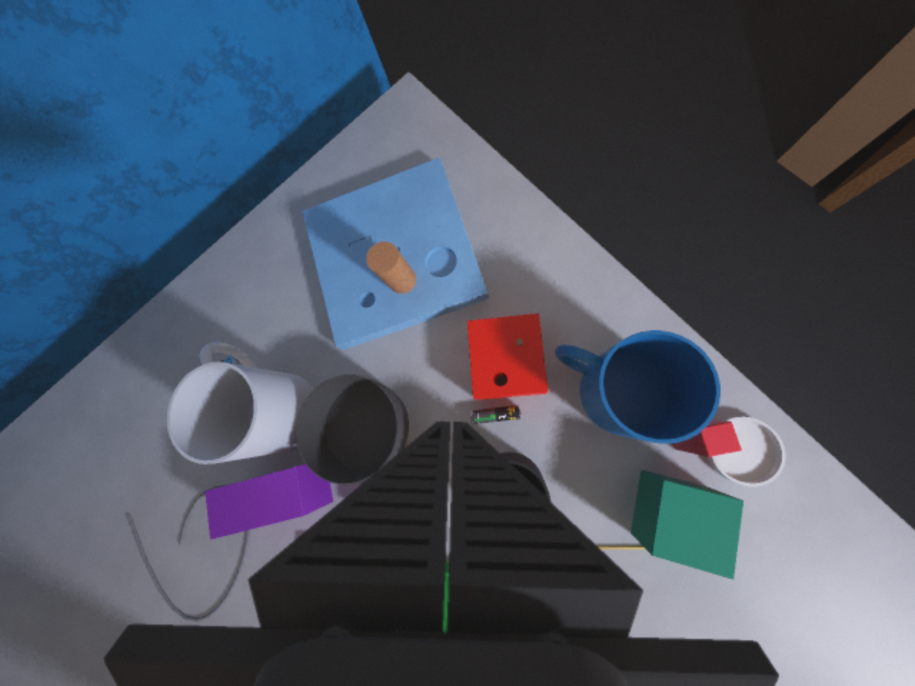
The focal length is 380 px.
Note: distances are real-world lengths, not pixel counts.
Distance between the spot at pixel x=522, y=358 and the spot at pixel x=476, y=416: 0.077 meters
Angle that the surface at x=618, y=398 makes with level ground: 0°
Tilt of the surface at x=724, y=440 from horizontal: 0°
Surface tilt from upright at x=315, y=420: 5°
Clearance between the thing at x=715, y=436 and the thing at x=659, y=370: 0.006 meters
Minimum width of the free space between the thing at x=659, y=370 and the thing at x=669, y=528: 0.032 meters
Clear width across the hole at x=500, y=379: 0.014 meters
